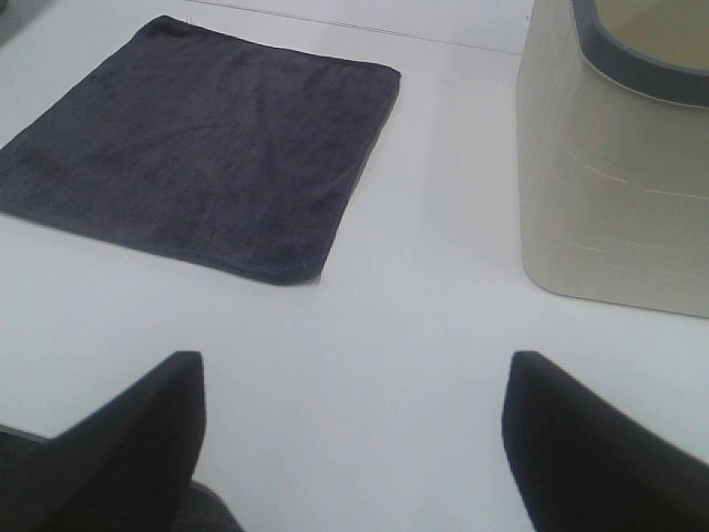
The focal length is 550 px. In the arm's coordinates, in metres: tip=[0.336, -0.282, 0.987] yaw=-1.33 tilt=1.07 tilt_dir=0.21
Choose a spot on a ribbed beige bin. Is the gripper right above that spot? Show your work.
Ribbed beige bin: at (614, 211)
Spot straight below the gripper: below the image
Gap right in the image ≈ 0.177 m
Gap up in the image ≈ 0.191 m
Image right, in the arm's axes = (cos(yaw), sin(yaw)) = (cos(-1.33), sin(-1.33)) = (0.238, -0.971)
Image up, in the arm's axes = (-sin(yaw), cos(yaw)) = (0.971, 0.238)
Move = gap right × image right + gap up × image up = 0.177 × (0.238, -0.971) + 0.191 × (0.971, 0.238) = (0.228, -0.126) m
New position = tip + move = (0.336, -0.282) + (0.228, -0.126) = (0.564, -0.408) m
Length of the move = √(0.228² + (-0.126)²) = 0.260 m
Lined up (within 0.02 m)? 0.260 ≥ 0.02, so no
